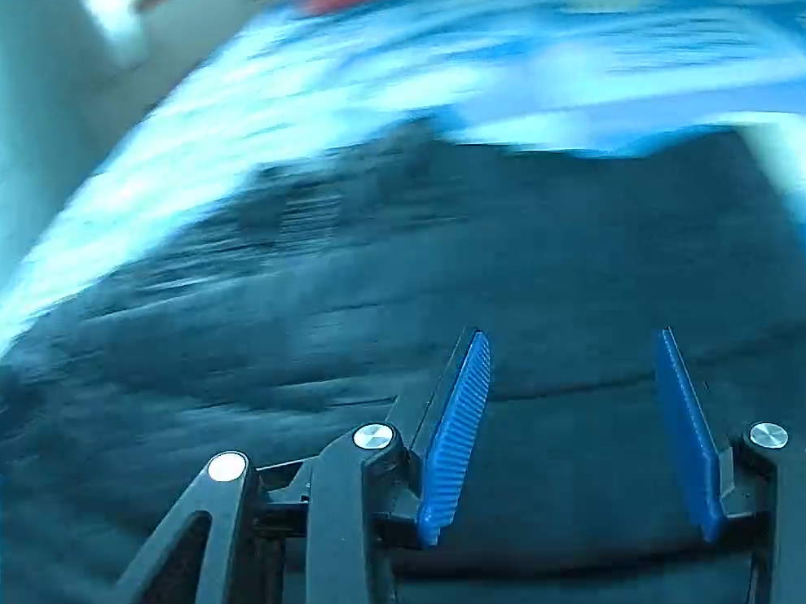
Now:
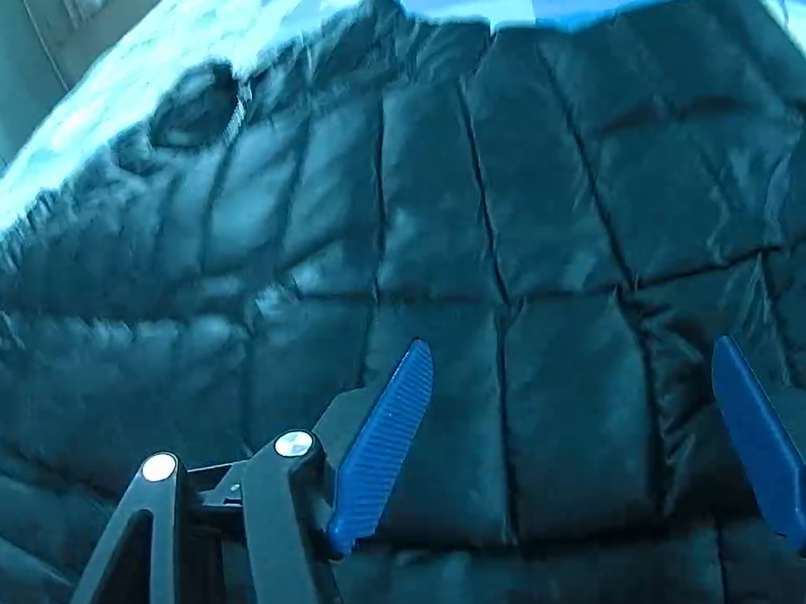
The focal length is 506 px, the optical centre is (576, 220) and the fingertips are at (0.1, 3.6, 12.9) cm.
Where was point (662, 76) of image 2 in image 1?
[663, 206]
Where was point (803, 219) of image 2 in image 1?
[772, 326]
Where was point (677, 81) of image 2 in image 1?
[675, 211]
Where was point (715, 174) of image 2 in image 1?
[703, 289]
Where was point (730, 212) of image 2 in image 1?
[714, 320]
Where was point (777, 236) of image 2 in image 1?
[749, 339]
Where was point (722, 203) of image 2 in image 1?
[708, 314]
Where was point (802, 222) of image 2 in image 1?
[771, 328]
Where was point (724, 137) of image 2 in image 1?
[712, 259]
